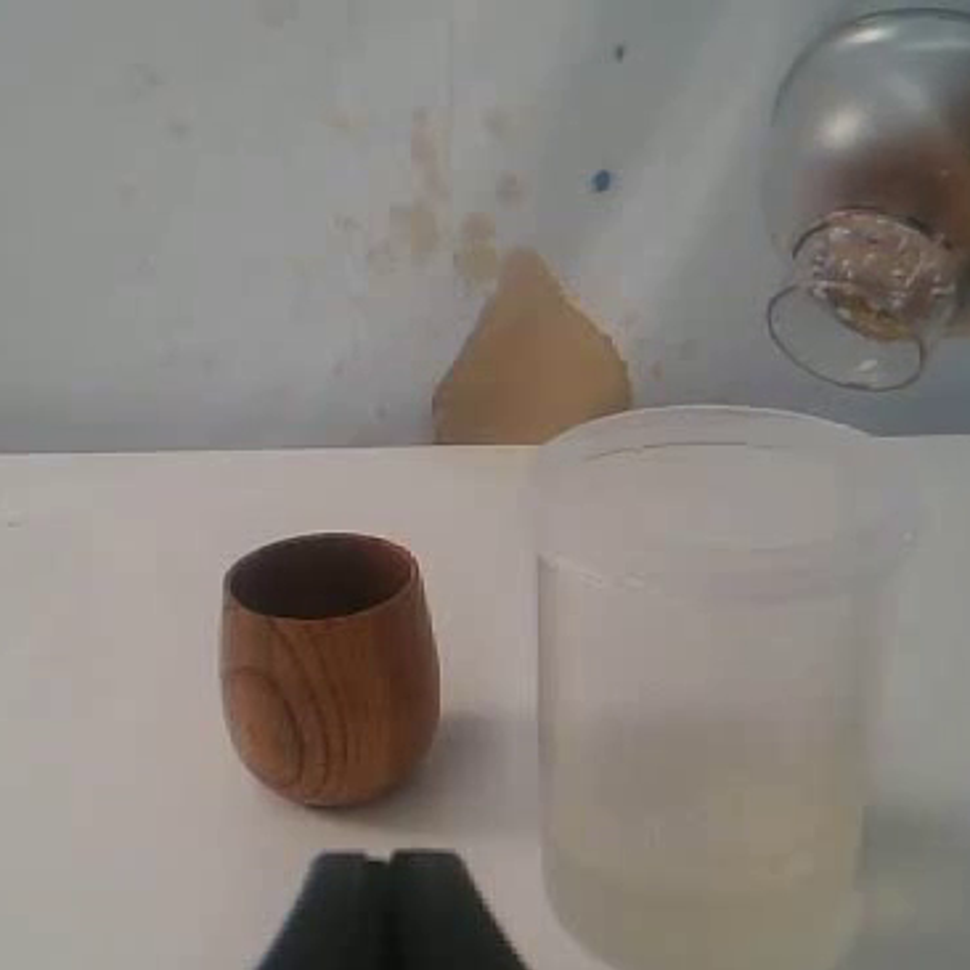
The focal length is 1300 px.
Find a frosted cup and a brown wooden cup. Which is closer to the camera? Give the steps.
Frosted cup: at (714, 703), depth ~ 31.8 cm
Brown wooden cup: at (329, 666), depth ~ 40.2 cm
Compare the depths: 31.8 < 40.2
Answer: frosted cup
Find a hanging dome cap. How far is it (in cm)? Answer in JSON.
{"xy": [939, 147], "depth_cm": 26.1}
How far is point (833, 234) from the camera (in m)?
0.272
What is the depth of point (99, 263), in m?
0.698
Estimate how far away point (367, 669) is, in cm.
40.5
